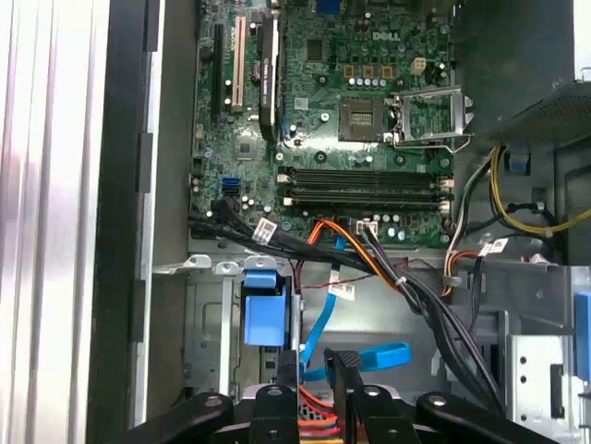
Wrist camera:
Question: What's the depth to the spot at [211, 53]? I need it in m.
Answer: Roughly 0.361 meters

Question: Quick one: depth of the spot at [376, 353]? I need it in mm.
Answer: Roughly 176 millimeters

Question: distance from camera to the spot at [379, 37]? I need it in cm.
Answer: Roughly 36.7 centimeters

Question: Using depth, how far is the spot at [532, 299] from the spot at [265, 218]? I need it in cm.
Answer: Roughly 21.4 centimeters

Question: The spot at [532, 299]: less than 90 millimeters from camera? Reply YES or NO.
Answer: NO

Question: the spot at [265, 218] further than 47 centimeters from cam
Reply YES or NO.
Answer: NO

